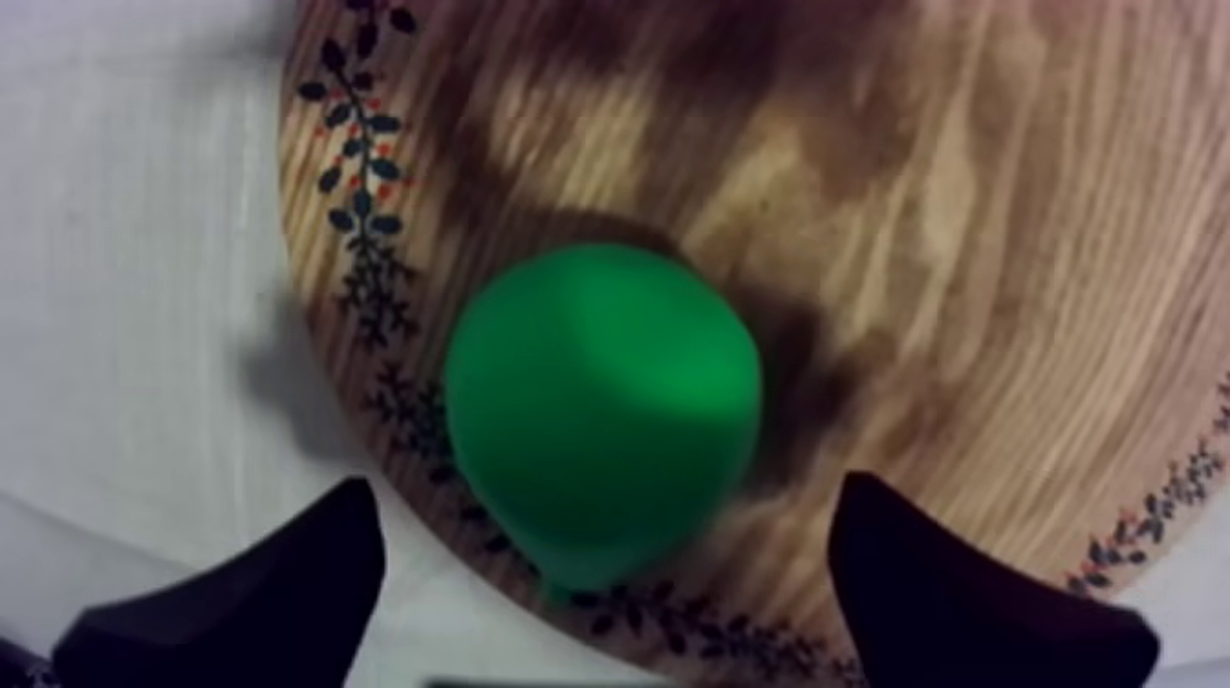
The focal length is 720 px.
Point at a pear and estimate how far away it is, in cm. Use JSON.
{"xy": [604, 412], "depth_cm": 12.8}
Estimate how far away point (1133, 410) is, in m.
0.174
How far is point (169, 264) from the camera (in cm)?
17.5
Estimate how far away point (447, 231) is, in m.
0.166
